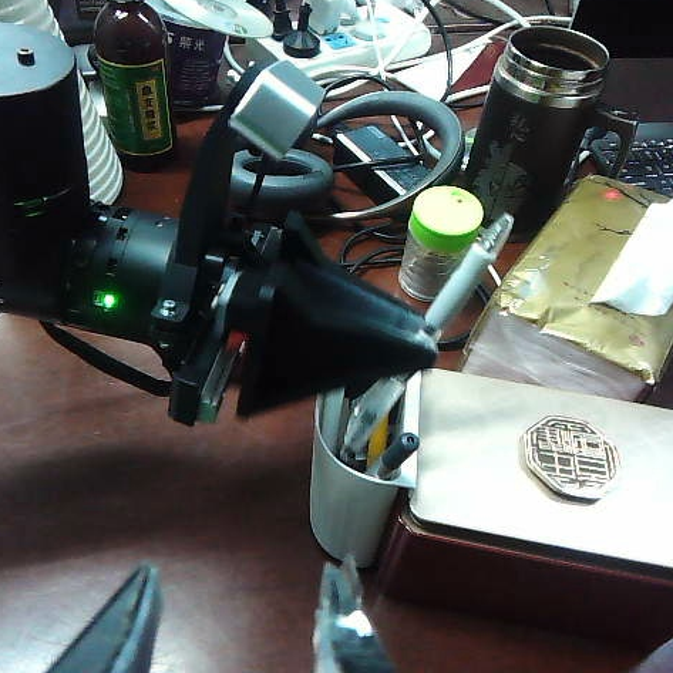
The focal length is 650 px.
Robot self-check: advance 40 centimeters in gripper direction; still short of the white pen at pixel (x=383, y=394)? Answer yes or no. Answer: no
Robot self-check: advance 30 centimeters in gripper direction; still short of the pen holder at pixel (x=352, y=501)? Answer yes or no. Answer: no
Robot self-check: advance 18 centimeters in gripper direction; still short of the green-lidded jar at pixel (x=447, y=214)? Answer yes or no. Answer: yes
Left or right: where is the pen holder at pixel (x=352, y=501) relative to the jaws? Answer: right
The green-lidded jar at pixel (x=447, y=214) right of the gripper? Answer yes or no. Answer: yes
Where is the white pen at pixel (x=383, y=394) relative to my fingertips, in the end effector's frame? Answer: 46 millimeters right, 102 millimeters down, 179 millimeters forward
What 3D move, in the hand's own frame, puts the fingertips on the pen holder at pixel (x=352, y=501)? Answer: 33 millimeters right, 158 millimeters down, 166 millimeters forward
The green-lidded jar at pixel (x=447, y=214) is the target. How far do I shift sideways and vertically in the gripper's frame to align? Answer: 110 millimeters right, 91 millimeters down
